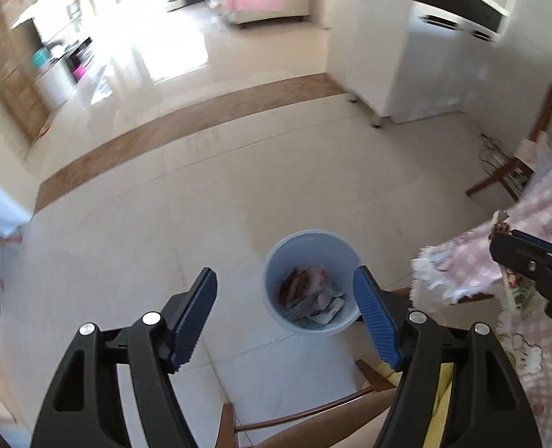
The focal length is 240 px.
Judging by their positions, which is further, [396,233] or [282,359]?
[396,233]

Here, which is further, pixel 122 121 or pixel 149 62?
pixel 149 62

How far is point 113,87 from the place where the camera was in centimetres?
146.2

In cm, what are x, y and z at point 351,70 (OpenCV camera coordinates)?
(39.5, -80.8, 103.8)

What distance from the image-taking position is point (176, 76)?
1.40 meters

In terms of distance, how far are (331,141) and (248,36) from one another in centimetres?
156.1

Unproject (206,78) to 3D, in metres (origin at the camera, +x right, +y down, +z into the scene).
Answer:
(-0.473, -0.963, 1.345)

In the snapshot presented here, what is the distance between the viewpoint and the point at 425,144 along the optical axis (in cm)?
102.0

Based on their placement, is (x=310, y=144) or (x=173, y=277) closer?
(x=173, y=277)

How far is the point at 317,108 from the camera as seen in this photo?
3.721ft

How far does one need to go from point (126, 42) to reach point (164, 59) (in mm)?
1538

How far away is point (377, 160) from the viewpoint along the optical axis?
0.97 metres

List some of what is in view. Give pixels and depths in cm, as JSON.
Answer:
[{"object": "round pale-blue plastic bin", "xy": [311, 249], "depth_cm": 60.9}]

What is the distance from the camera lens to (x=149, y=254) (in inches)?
31.75

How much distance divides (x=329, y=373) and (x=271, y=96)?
1.31m

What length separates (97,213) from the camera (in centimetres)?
89.3

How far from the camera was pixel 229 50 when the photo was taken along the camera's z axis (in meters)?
1.54

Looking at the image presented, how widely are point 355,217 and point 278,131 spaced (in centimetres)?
53.3
